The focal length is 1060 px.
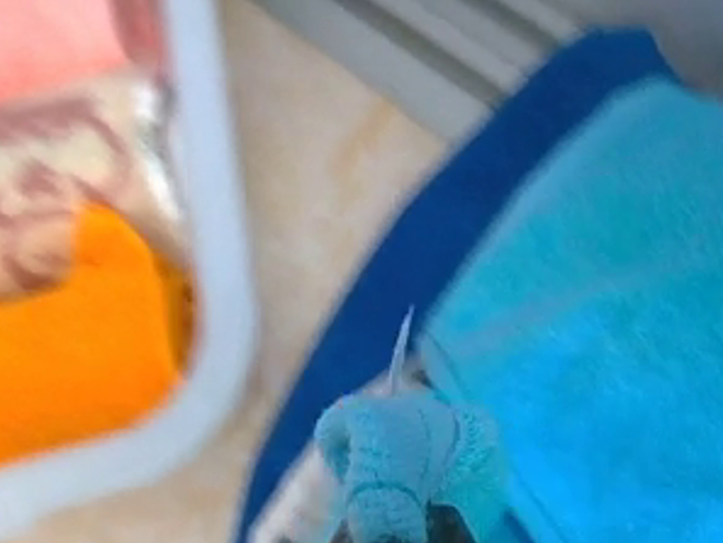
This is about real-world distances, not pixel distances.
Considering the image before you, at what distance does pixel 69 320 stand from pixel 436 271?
10.9cm

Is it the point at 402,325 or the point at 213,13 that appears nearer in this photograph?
the point at 213,13

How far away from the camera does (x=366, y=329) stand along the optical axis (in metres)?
0.329

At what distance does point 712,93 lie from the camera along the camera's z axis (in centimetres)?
36.9

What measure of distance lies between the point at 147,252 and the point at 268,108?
0.330 feet

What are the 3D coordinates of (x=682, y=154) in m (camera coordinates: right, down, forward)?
(0.080, -0.029, 0.258)

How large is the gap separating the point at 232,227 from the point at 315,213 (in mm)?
113

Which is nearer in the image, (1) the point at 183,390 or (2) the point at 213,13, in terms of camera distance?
(1) the point at 183,390

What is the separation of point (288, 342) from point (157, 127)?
84 mm

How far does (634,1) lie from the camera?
0.361m

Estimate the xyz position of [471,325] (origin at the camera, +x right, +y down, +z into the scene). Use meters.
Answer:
(0.027, 0.013, 0.251)

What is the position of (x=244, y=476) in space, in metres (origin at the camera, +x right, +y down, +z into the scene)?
(-0.038, 0.068, 0.348)

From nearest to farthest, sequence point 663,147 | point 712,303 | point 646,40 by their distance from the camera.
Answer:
point 712,303, point 663,147, point 646,40

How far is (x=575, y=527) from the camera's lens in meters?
0.226

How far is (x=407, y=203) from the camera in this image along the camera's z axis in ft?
1.138

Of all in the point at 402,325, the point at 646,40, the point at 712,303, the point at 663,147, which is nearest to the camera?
the point at 712,303

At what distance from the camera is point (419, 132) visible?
0.372 metres

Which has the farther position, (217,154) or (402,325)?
(402,325)

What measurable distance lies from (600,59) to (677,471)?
0.172 meters

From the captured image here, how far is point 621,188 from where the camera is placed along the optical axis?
256 mm

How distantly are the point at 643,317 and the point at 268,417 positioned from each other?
15.4 cm

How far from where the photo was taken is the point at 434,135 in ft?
1.213

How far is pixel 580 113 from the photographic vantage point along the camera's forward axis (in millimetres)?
343
